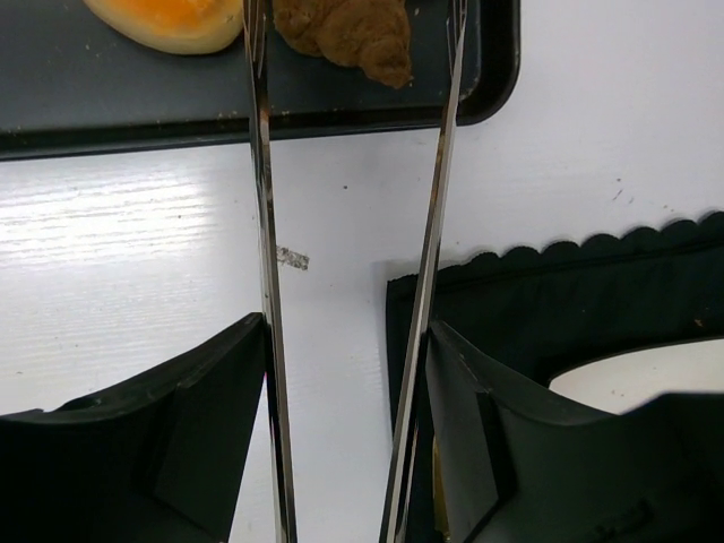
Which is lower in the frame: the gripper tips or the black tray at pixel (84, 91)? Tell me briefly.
The gripper tips are lower in the frame.
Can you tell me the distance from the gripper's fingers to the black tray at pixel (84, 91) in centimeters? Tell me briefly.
Around 21 centimeters, I'd say.
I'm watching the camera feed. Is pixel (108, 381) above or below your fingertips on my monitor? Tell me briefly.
In the picture, pixel (108, 381) is below the fingertips.
